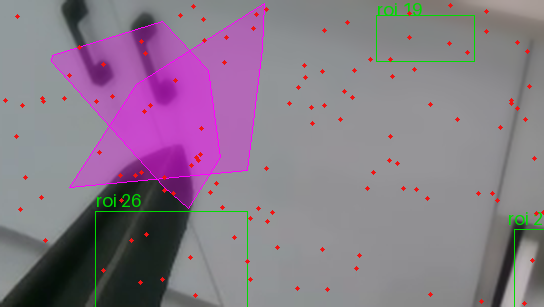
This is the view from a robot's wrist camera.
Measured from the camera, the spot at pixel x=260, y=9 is 55.2 cm away.
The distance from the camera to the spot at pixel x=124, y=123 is 76.8 cm.
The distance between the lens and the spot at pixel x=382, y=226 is 69.7 cm.
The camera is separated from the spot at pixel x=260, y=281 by 90.6 cm.
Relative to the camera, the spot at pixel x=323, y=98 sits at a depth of 59.5 cm.
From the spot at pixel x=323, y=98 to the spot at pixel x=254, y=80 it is 6.8 cm.
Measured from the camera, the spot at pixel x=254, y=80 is 62.0 cm away.
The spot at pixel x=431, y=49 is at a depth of 50.0 cm.
